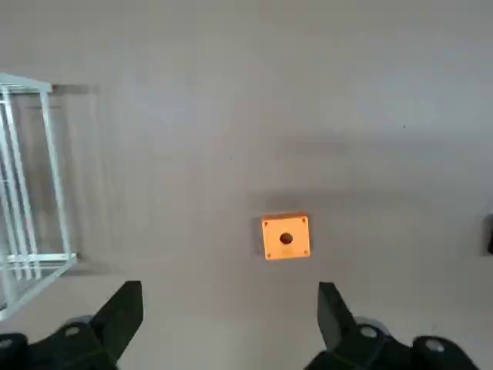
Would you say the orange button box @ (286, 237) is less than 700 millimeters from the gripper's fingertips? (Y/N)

Y

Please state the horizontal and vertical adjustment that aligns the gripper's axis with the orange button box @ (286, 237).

68 millimeters right and 79 millimeters down

